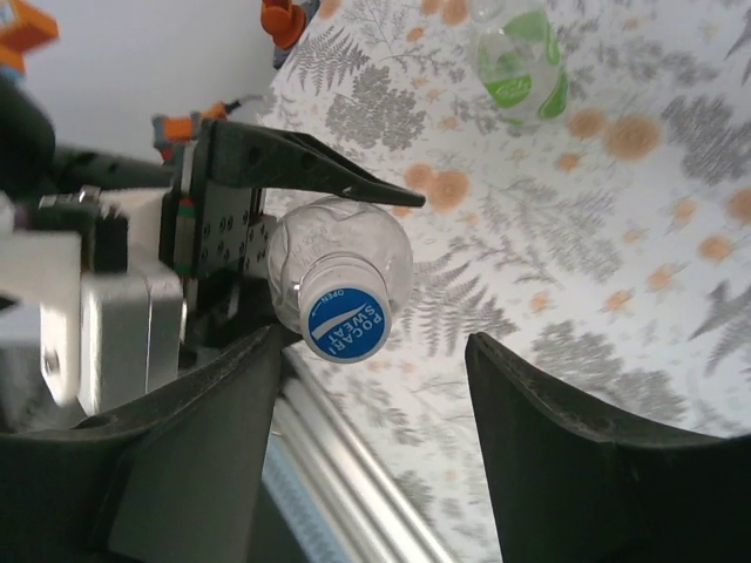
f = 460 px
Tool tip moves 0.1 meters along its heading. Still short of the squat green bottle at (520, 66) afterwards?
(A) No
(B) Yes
(B)
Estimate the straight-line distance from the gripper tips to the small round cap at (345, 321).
1.2 centimeters
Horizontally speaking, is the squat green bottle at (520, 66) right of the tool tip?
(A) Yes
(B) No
(A)
